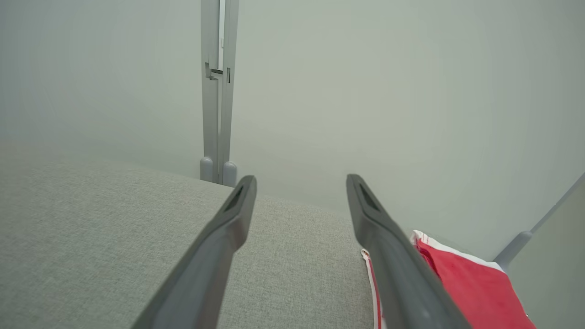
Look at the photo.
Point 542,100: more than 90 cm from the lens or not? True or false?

False.

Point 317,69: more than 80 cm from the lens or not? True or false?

False.

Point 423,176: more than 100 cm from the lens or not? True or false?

False.

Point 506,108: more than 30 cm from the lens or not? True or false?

True.

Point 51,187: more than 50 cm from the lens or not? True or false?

False.

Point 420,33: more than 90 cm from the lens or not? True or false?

False.

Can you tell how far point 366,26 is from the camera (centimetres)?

Around 46.3 cm.

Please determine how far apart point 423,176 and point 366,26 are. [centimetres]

Around 40.2 cm.

